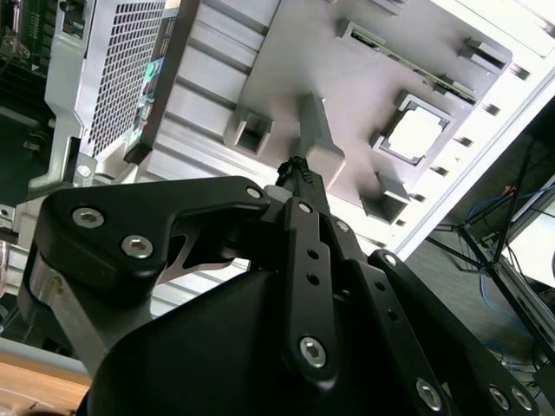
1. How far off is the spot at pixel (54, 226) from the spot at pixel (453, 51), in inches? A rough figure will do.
14 inches.
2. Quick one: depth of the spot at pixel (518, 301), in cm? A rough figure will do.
98 centimetres.
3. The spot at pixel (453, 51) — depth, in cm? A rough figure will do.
32 centimetres.
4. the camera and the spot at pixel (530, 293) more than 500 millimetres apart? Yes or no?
Yes.
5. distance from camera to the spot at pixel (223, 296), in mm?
77 millimetres.
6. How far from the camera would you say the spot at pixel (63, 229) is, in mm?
71 millimetres.
